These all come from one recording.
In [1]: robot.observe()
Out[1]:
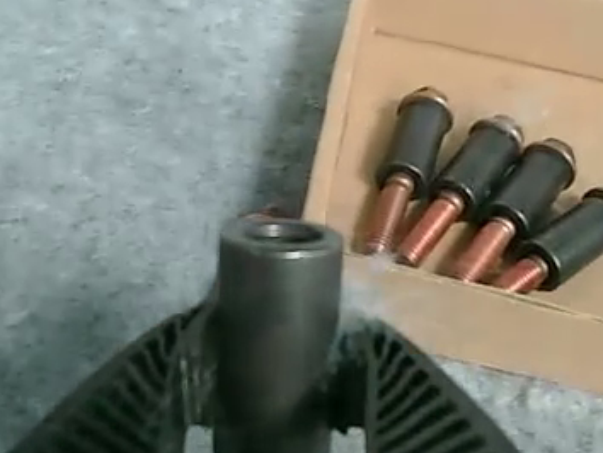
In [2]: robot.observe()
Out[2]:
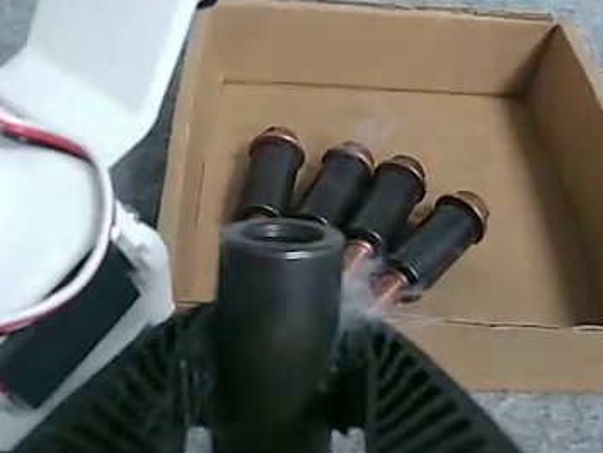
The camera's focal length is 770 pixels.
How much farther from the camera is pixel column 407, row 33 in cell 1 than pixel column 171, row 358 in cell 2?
8.3 in
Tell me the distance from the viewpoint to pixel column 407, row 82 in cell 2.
about 13.1 in
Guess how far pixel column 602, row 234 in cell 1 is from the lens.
about 9.6 in
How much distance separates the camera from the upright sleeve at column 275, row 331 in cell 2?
about 4.1 in
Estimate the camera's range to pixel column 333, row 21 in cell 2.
about 12.3 in
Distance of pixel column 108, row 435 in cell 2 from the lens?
about 3.7 in
